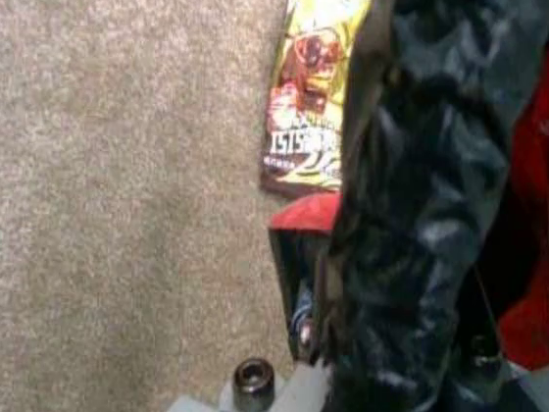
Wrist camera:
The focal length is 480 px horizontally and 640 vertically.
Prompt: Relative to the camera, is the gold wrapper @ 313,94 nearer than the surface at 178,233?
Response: no

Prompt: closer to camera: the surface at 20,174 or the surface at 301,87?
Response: the surface at 20,174

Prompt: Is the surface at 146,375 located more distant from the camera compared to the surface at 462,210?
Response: yes

